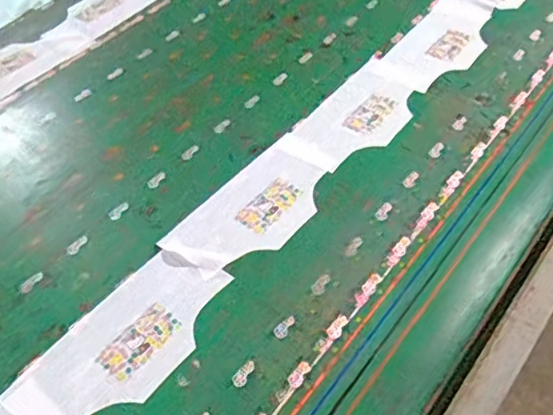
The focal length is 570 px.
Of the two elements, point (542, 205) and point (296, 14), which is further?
point (296, 14)

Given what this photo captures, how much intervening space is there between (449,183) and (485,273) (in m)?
0.148

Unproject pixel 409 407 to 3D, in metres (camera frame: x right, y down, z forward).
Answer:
(0.145, 0.218, 0.631)

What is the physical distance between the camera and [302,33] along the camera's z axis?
3.501 ft

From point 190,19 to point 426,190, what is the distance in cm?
58.6

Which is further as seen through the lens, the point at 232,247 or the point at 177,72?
the point at 177,72

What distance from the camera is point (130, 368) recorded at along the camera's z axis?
2.164 feet

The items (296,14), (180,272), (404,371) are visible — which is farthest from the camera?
(296,14)

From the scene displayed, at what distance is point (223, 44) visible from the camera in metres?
1.060

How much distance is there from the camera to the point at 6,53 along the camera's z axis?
1.052 meters

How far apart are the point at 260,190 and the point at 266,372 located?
0.907ft

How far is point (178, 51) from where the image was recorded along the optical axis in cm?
105.1

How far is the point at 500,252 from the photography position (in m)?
0.766

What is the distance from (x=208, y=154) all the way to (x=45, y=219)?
25.8 cm

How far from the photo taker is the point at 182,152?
88.1 centimetres

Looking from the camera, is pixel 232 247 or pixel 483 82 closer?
pixel 232 247

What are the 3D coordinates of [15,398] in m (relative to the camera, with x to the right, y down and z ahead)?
(-0.295, 0.216, 0.635)

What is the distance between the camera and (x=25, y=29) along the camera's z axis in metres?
1.107

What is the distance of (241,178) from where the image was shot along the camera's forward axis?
0.855m

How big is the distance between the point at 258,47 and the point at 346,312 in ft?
1.822

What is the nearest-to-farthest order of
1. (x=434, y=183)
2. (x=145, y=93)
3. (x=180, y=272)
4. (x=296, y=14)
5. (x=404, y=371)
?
(x=404, y=371) → (x=180, y=272) → (x=434, y=183) → (x=145, y=93) → (x=296, y=14)

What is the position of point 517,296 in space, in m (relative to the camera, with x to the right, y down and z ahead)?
(0.300, 0.110, 0.724)

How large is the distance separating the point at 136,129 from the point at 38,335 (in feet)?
1.204
